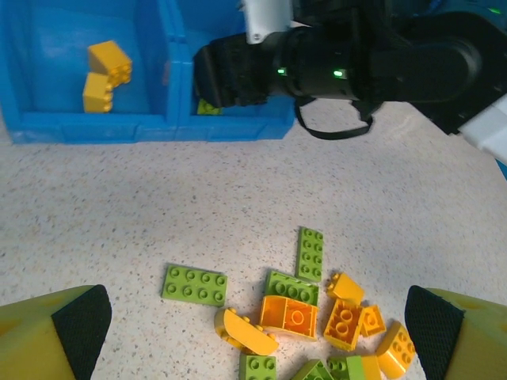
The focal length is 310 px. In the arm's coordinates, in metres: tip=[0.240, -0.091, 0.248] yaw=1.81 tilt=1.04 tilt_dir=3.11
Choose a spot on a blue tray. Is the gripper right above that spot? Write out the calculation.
Blue tray: pixel (96, 127)
Going straight down, the gripper lands at: (152, 340)
Gap right in the image: about -0.091 m
Gap up in the image: about 0.183 m
Image right, in the arm's axes = (cos(yaw), sin(yaw)) = (cos(1.81), sin(1.81)) = (-0.237, 0.972)
Image up, in the arm's axes = (-sin(yaw), cos(yaw)) = (-0.972, -0.237)
Move = gap right * image right + gap up * image up = -0.091 * (-0.237, 0.972) + 0.183 * (-0.972, -0.237) = (-0.156, -0.132) m
Target = tip + move = (0.240, -0.091) + (-0.156, -0.132) = (0.084, -0.223) m
Distance to move = sqrt((-0.156)^2 + (-0.132)^2) = 0.204 m
Lined up (within 0.02 m)? 0.204 >= 0.02, so no
